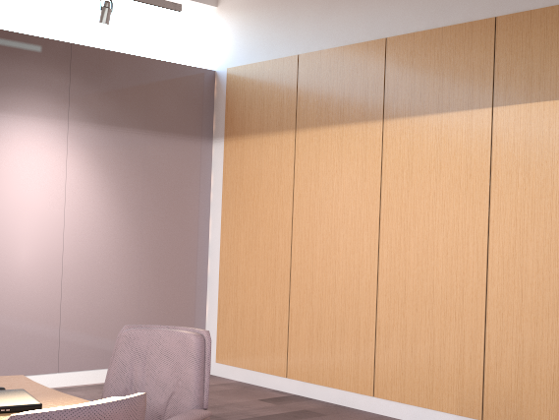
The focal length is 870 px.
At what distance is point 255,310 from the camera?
26.9 feet

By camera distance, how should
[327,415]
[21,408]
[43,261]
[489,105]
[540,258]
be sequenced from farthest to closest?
[43,261] → [327,415] → [489,105] → [540,258] → [21,408]

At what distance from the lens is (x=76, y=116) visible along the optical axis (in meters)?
7.92

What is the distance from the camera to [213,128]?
8.86 metres

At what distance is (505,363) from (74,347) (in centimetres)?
390

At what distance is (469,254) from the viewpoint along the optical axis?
631cm

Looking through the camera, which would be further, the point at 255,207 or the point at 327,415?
the point at 255,207

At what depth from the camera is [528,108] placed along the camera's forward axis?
235 inches

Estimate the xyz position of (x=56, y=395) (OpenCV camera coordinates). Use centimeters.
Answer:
(-87, 73, 346)

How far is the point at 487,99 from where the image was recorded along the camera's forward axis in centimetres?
625

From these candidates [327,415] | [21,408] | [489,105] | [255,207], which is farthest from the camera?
[255,207]

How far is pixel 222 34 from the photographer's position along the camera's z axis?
8.82m

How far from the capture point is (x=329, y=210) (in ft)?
24.5

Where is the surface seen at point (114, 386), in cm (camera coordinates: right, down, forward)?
(-77, 82, 412)

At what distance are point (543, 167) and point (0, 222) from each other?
4460mm

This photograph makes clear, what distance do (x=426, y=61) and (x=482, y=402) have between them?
2.62 m

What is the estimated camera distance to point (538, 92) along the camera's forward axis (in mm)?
5913

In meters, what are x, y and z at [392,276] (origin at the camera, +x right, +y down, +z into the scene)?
(0.90, 0.53, 6.88)

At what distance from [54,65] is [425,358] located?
4.08m

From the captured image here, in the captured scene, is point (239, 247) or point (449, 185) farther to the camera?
point (239, 247)

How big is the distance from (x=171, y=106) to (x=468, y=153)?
3.33 m

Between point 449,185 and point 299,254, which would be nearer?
point 449,185

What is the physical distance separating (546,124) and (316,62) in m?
2.48
